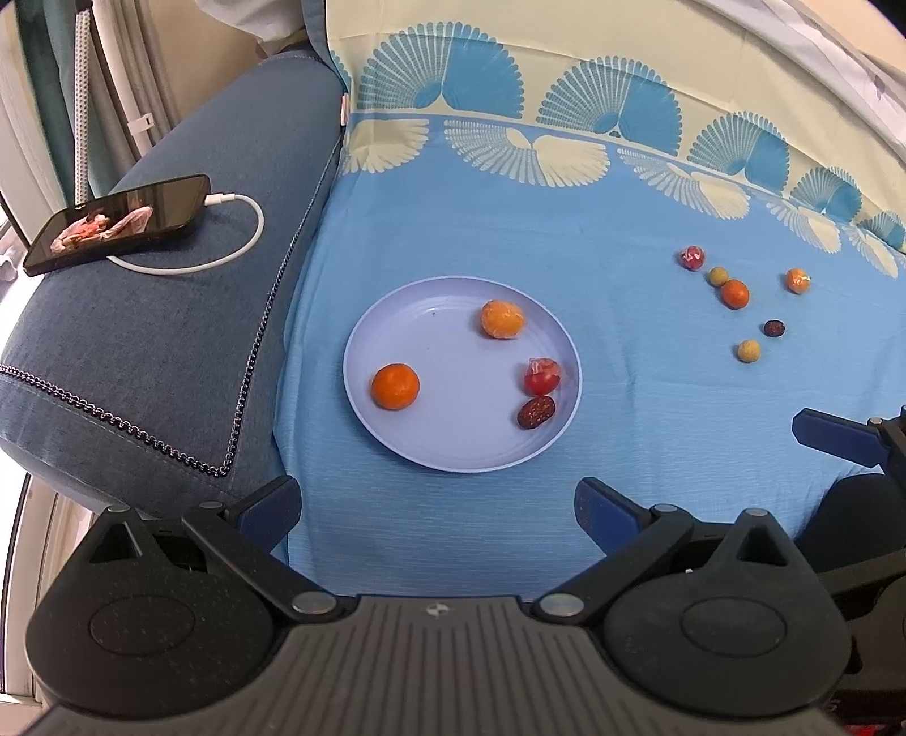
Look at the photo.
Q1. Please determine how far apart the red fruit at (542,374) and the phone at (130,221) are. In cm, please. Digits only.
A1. 34.6

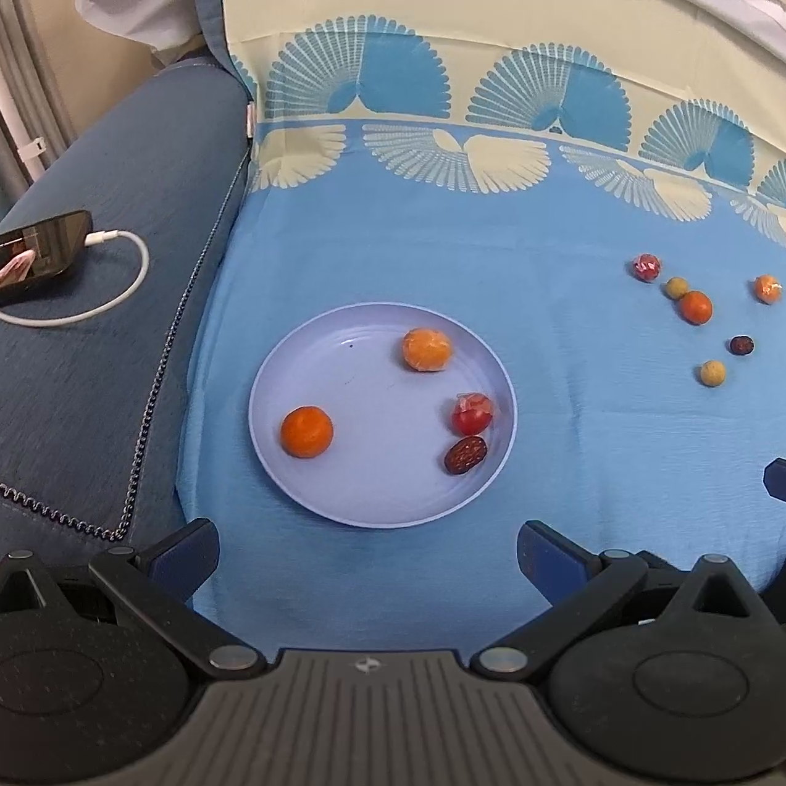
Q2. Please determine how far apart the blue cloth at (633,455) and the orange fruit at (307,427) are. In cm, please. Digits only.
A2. 26.0

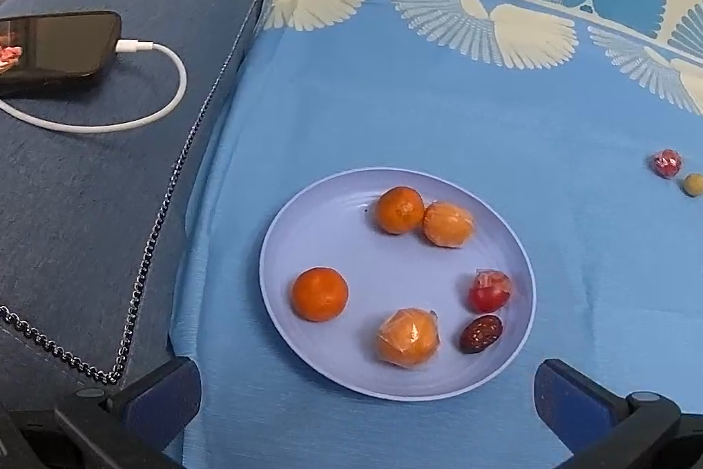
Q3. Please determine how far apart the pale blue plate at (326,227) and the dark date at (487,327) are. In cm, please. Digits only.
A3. 14.4

